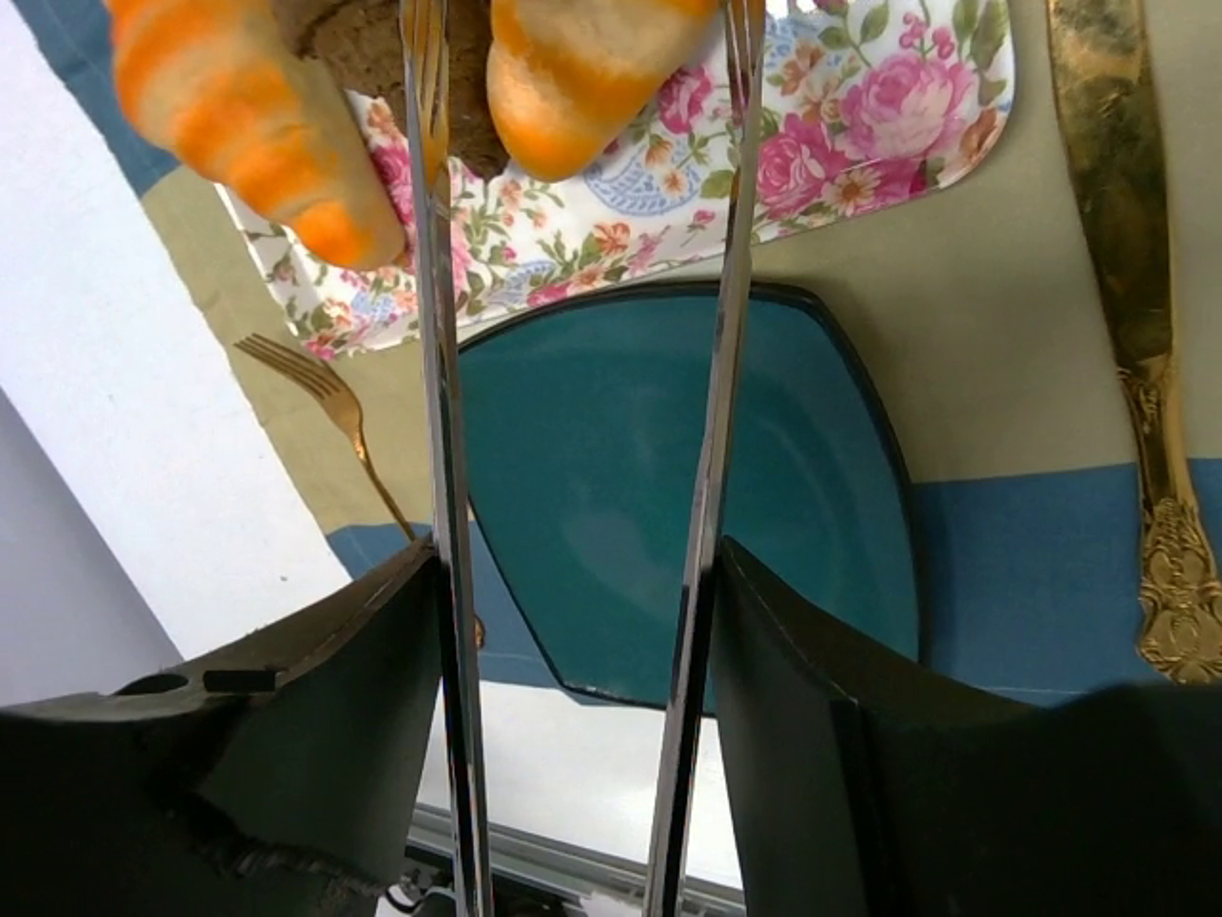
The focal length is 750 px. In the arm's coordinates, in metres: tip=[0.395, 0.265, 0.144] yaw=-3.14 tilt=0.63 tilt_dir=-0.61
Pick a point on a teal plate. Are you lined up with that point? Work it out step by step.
Teal plate: pixel (587, 386)
Where the gripper would land if it went straight down: (770, 370)
Error right in the image: about -0.067 m
Error up in the image: about -0.022 m
Image right, in the arm's axes = (cos(yaw), sin(yaw)) = (cos(-3.14), sin(-3.14)) = (-1.000, -0.002)
Image up, in the arm's axes = (-sin(yaw), cos(yaw)) = (0.002, -1.000)
Move = error right * image right + error up * image up = -0.067 * (-1.000, -0.002) + (-0.022) * (0.002, -1.000) = (0.067, 0.022) m
New position = tip + move = (0.395, 0.265) + (0.067, 0.022) = (0.462, 0.287) m
Distance to move = sqrt(0.067^2 + 0.022^2) = 0.071 m
Lined up (within 0.02 m)? 0.071 >= 0.02, so no
